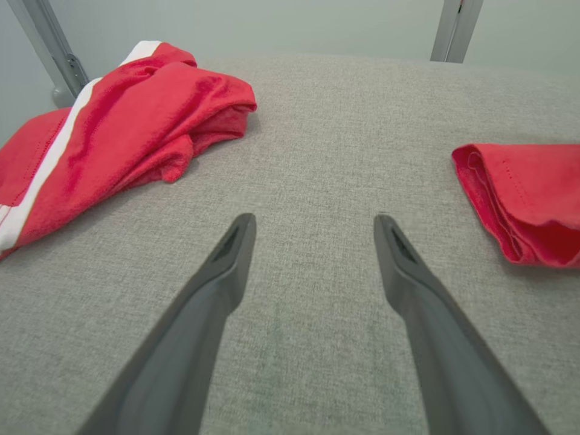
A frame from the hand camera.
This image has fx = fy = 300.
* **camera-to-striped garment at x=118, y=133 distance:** 209 millimeters
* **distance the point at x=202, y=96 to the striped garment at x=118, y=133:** 64 millimeters
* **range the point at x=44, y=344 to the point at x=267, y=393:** 116 millimeters
